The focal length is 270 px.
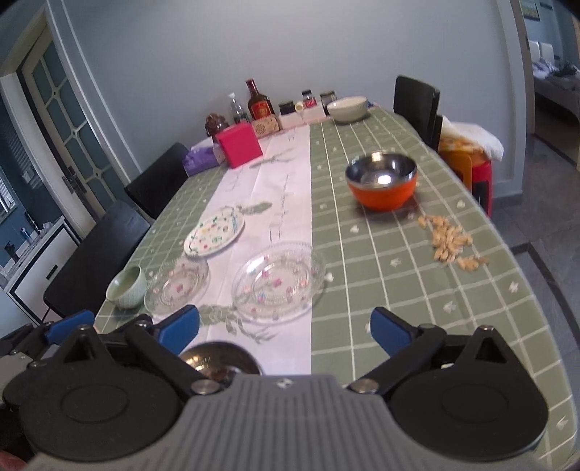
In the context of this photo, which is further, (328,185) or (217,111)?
(217,111)

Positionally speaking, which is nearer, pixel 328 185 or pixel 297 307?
pixel 297 307

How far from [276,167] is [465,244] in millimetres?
561

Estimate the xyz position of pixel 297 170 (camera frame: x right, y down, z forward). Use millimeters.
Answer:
(35, -194, 702)

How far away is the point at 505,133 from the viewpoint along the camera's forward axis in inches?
39.24

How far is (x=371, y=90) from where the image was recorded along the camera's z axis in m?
1.00

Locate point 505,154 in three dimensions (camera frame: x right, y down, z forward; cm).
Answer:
(122.4, -49.5, 107.0)

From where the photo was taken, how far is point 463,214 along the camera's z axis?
1.235 feet

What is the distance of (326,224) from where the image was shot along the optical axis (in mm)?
481

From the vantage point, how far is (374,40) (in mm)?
851

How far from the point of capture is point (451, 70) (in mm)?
869

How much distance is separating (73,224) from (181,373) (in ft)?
7.36

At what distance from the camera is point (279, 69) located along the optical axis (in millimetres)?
978

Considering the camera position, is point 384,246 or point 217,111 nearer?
point 384,246

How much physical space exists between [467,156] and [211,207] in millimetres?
903

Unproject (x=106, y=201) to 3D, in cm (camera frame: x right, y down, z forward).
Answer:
(-134.3, -31.6, 171.6)

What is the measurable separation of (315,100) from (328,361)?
1027 millimetres

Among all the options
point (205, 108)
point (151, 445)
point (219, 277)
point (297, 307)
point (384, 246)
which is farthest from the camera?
point (205, 108)

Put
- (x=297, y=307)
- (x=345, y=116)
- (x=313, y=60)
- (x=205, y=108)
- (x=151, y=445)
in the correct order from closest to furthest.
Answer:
(x=151, y=445)
(x=297, y=307)
(x=345, y=116)
(x=313, y=60)
(x=205, y=108)

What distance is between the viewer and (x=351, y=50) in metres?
0.90

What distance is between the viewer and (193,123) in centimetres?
115.6

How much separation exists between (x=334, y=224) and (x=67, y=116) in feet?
6.31

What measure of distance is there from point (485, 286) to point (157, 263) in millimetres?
636
